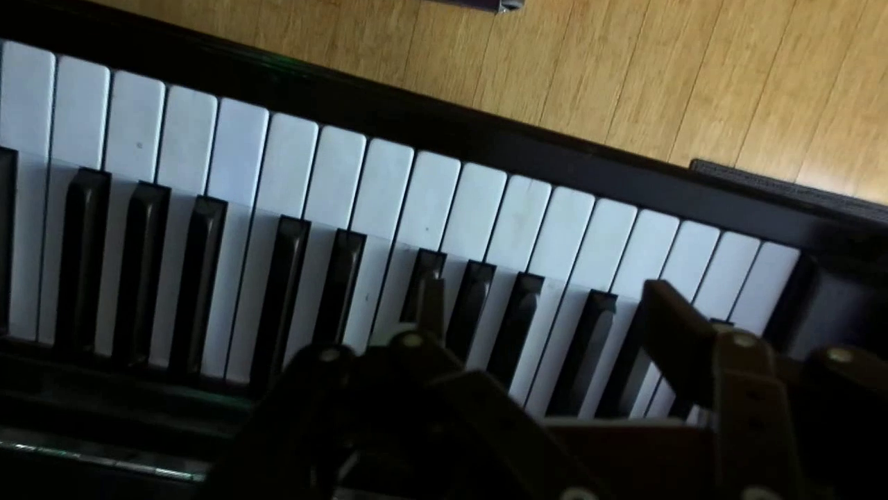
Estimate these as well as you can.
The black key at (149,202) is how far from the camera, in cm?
It's about 24.0 cm away.
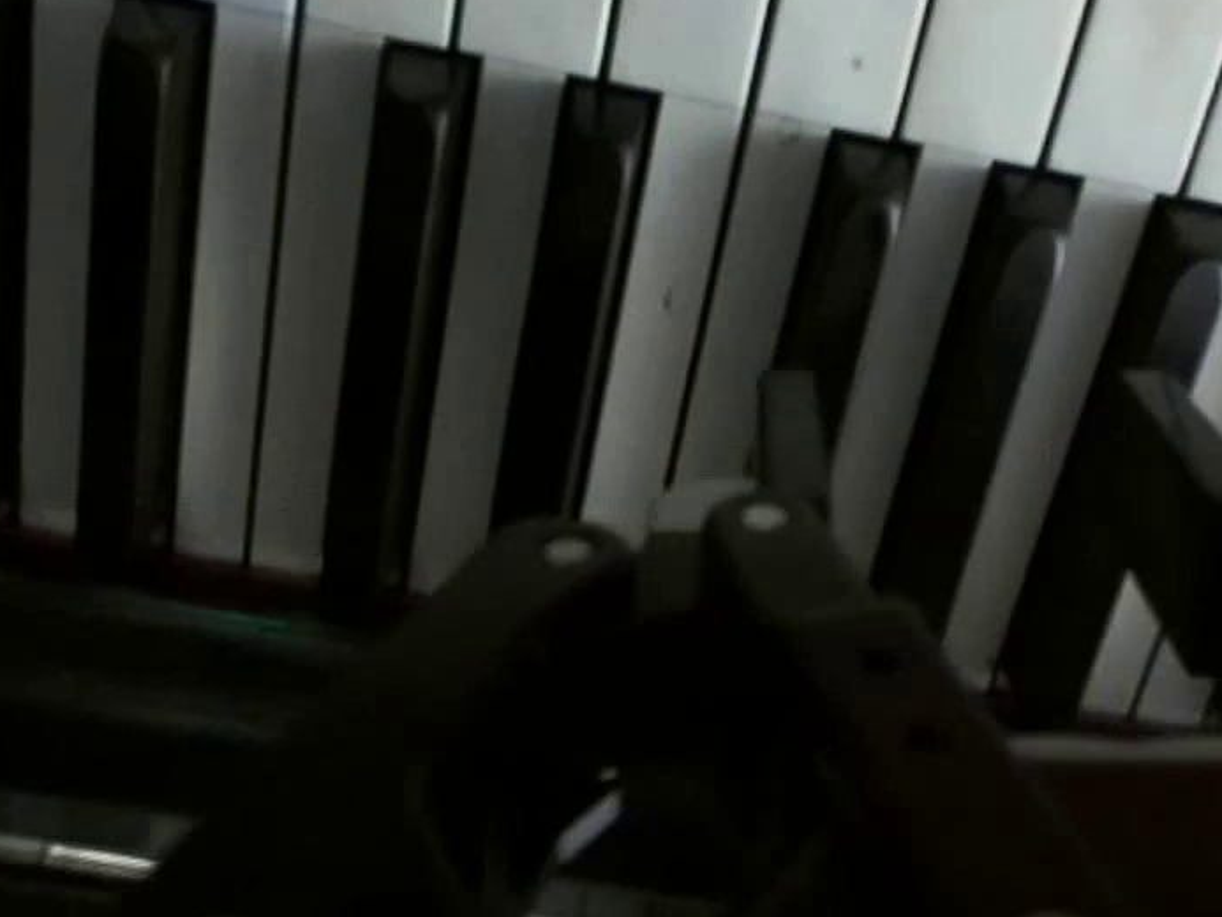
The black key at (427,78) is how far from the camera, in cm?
It's about 20.0 cm away.
